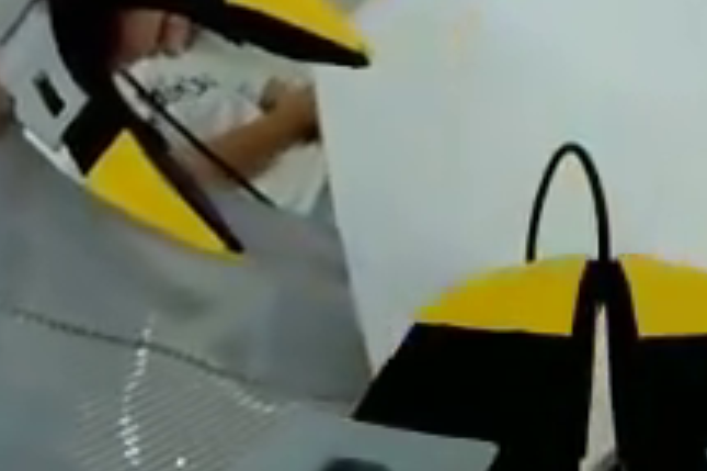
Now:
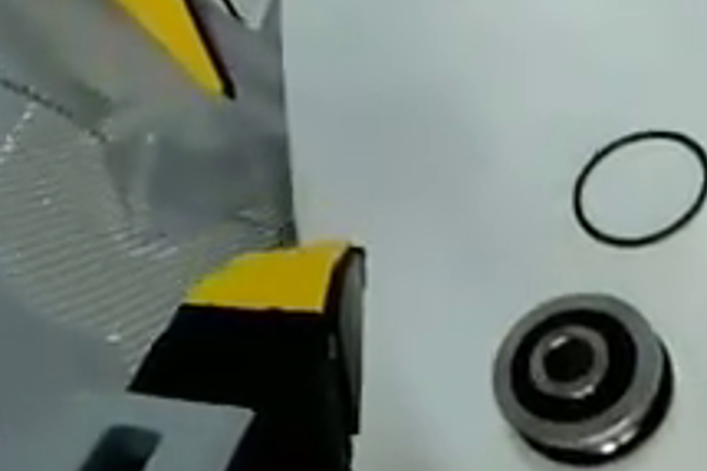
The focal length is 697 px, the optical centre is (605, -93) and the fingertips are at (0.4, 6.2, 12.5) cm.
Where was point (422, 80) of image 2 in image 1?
[470, 228]
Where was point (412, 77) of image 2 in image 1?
[461, 227]
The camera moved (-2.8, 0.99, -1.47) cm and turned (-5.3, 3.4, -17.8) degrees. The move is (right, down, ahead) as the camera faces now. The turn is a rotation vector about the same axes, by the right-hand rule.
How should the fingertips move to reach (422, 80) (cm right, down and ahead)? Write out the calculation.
In image 1: (470, 228)
Lens distortion: too large to triangulate
Estimated depth ≈ 27.9 cm
Right of the camera ≈ -7.7 cm
Down from the camera ≈ 7.3 cm
Offset = (right, down, depth) − fingertips = (-7.7, 7.3, 27.9) − (0.4, 6.2, 12.5) = (-8.1, 1.1, 15.4) cm
Between the fingers? no
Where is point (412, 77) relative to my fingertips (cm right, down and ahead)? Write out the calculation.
In image 1: (461, 227)
Lens distortion: too large to triangulate
Estimated depth ≈ 28.3 cm
Right of the camera ≈ -8.2 cm
Down from the camera ≈ 7.2 cm
Offset = (right, down, depth) − fingertips = (-8.2, 7.2, 28.3) − (0.4, 6.2, 12.5) = (-8.6, 1.0, 15.8) cm
Between the fingers? no
